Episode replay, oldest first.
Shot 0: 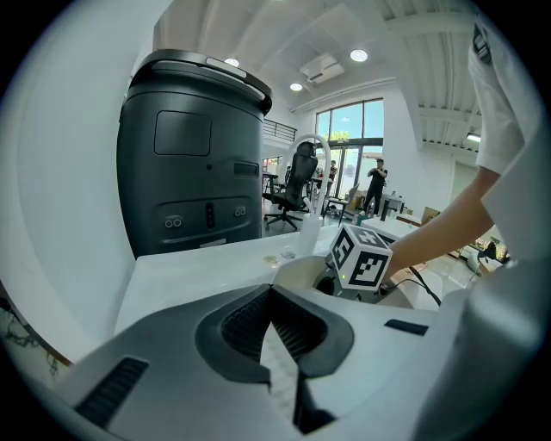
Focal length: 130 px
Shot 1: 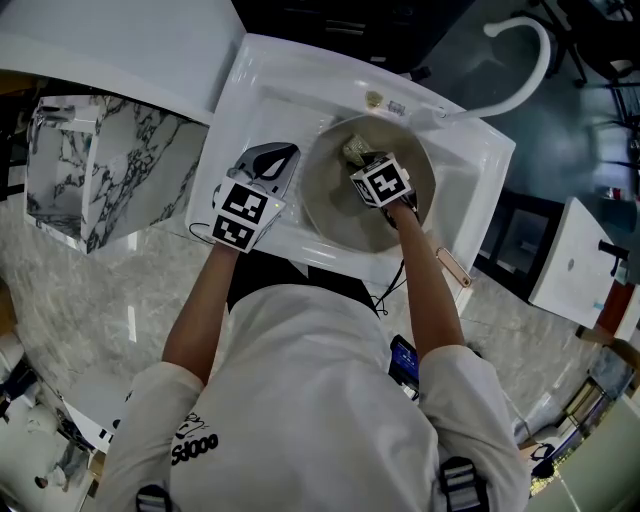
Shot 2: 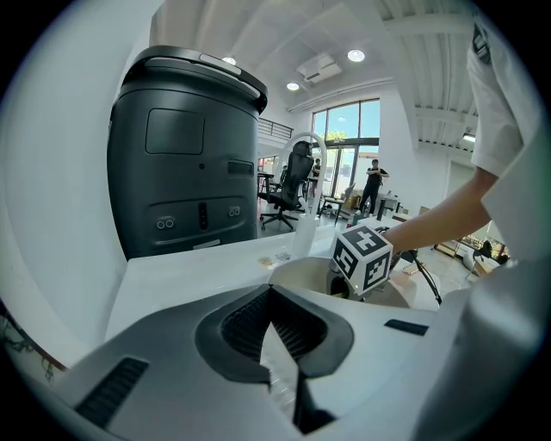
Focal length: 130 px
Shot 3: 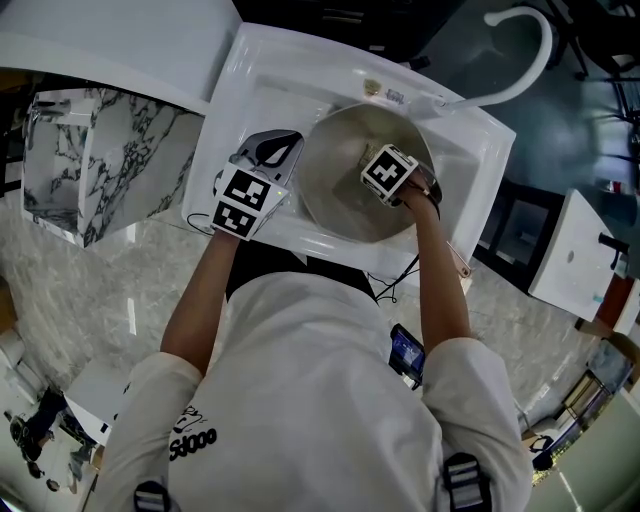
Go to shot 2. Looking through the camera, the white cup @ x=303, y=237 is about 13.5 in away.
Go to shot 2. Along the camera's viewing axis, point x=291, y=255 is 13.8 in out.
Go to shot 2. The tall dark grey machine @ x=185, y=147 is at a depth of 11.1 in.
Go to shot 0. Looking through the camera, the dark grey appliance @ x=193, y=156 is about 12.1 in away.
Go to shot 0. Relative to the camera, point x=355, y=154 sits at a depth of 155.1 in.
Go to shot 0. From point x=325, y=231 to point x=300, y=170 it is 43.6 in.
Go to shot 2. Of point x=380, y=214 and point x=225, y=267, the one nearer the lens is point x=225, y=267.
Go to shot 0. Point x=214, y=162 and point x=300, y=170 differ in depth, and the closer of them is point x=214, y=162.
